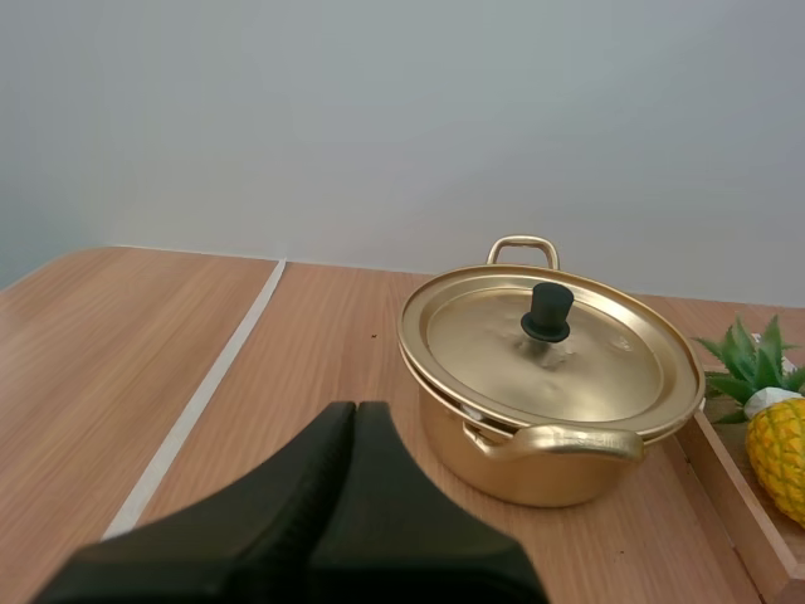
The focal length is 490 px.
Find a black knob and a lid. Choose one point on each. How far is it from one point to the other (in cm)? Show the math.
Black knob: at (544, 324), depth ≈ 27.4 cm
Lid: at (530, 345), depth ≈ 27.0 cm
Offset in the image plane ≈ 1.5 cm
Depth offset = 27.4 − 27.0 = 0.4 cm
Straight-line distance = √(offset in the image plane² + depth offset²) = √(1.5² + 0.4²) = 1.6 cm
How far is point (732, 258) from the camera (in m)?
0.47
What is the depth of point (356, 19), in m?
0.38
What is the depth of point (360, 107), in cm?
41.7
